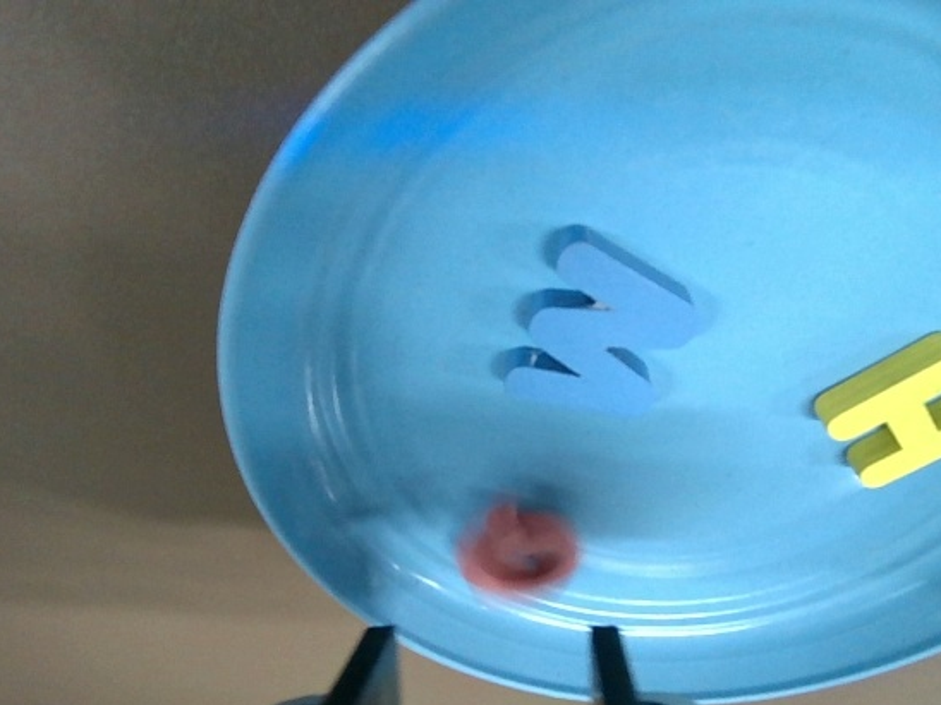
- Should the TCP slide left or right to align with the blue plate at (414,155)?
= left
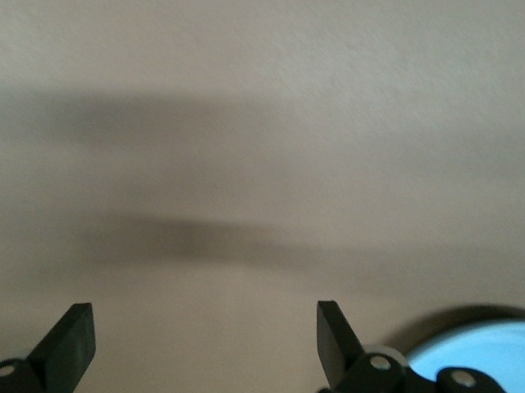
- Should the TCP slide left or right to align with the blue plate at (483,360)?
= right
